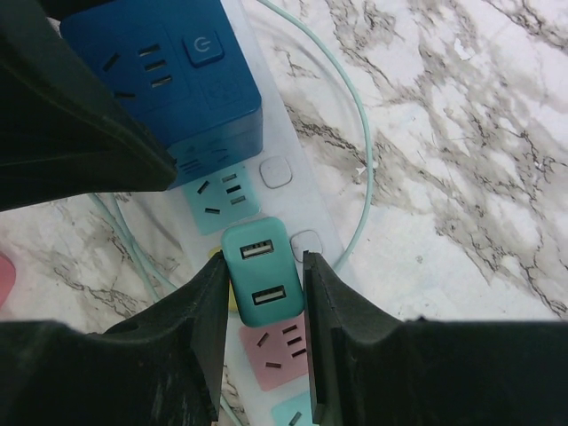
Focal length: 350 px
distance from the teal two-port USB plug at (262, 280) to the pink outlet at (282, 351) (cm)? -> 7.1
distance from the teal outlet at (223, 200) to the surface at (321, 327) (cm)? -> 11.5
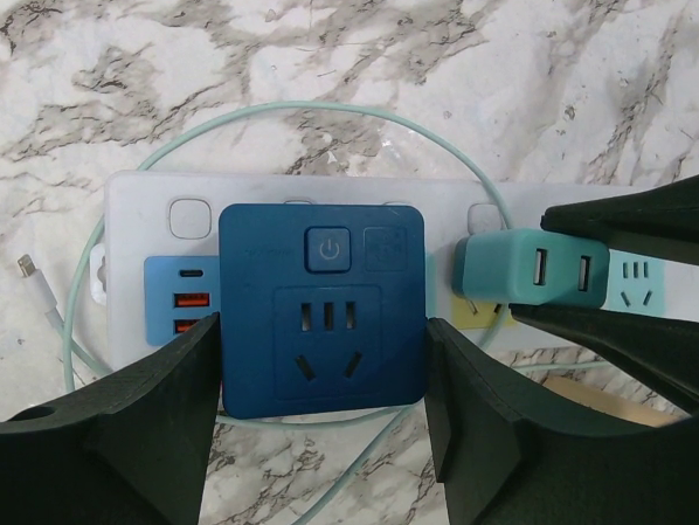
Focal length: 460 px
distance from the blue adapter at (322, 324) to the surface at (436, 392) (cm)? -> 3.7
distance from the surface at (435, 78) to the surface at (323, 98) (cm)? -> 6.0
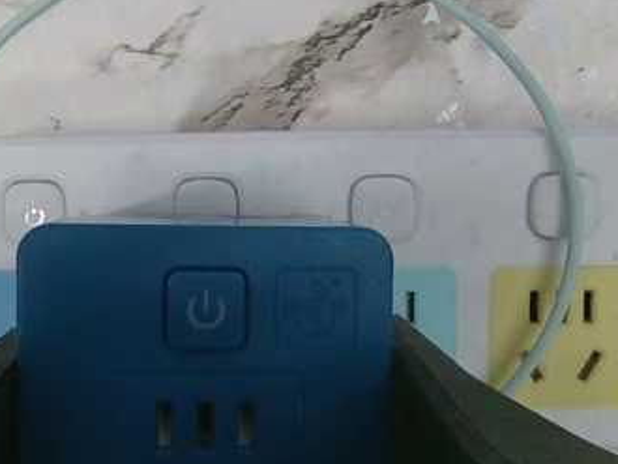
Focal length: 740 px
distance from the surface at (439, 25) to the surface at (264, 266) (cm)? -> 12.3
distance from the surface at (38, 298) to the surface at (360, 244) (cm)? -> 5.0
